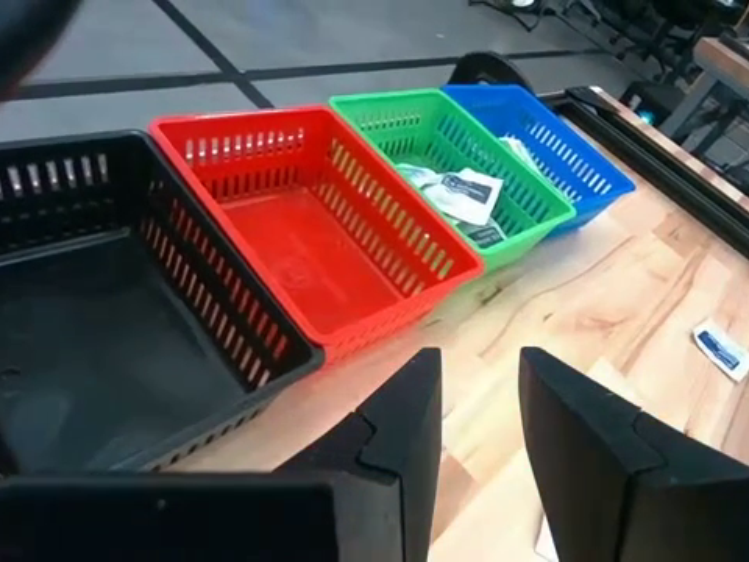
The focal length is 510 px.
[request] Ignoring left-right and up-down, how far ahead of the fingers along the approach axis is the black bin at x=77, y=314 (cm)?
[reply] Approximately 11.0 cm.
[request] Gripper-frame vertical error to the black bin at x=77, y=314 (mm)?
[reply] 33 mm down.
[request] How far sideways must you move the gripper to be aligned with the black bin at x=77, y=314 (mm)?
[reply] 172 mm to the left.
